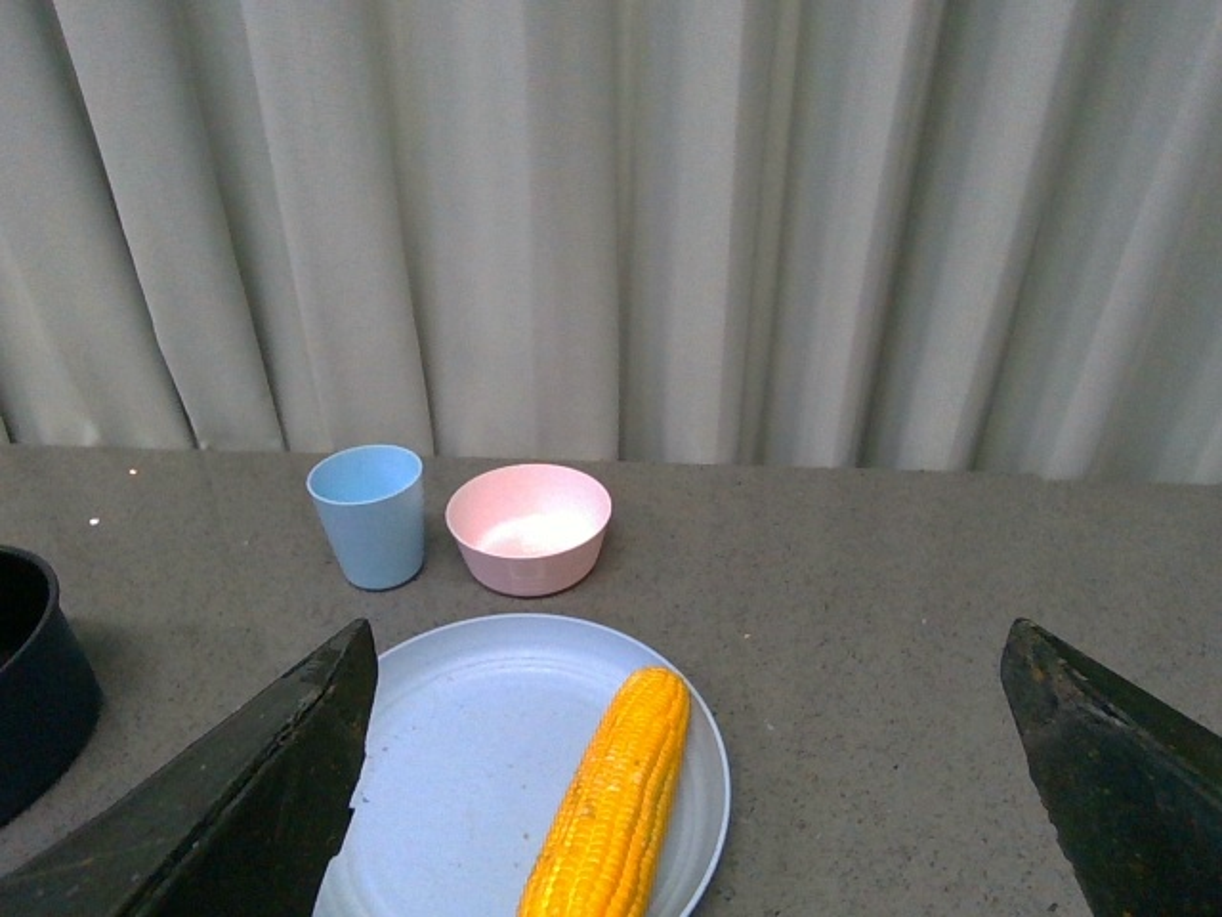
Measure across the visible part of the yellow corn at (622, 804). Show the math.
Real size: about 4.7 cm
Edges: (572, 783), (666, 824)
Size in the image = sqrt((666 - 572)^2 + (824 - 783)^2) = 103 px
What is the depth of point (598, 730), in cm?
39.2
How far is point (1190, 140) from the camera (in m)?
0.537
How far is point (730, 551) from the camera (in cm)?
58.9
